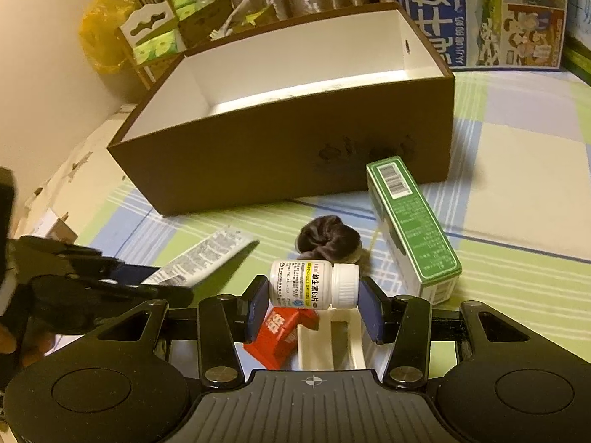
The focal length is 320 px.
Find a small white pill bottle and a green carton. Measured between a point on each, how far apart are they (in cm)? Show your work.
Small white pill bottle: at (298, 284), depth: about 14.0 cm
Green carton: at (429, 267), depth: about 19.0 cm
Gap in the image plane: about 8.1 cm
Depth gap = 19.0 - 14.0 = 5.0 cm
Straight-line distance = sqrt(gap in the image plane^2 + depth gap^2) = sqrt(8.1^2 + 5.0^2) = 9.5 cm
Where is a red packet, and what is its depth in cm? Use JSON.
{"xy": [275, 341], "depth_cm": 21.1}
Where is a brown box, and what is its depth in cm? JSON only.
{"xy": [282, 110], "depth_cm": 24.2}
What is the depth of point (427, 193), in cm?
29.6
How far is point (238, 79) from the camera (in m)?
0.47
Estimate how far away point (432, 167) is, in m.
0.29
